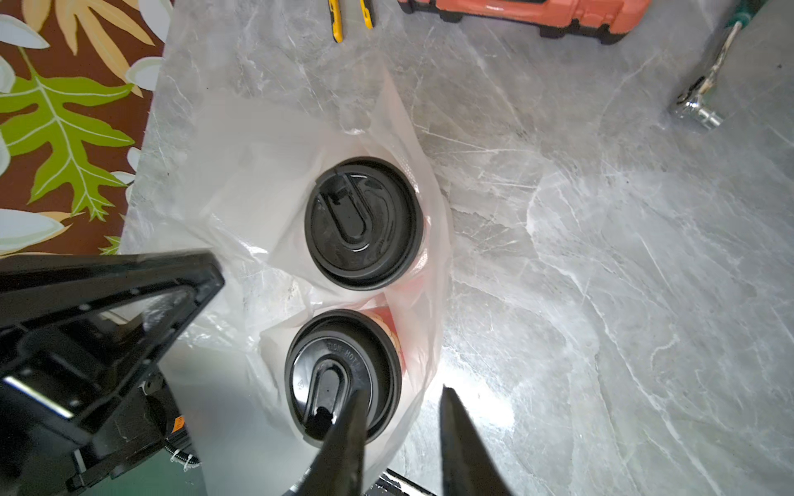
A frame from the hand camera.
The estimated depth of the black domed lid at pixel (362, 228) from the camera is 18.7 centimeters.
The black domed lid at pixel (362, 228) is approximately 8.3 centimeters in width.
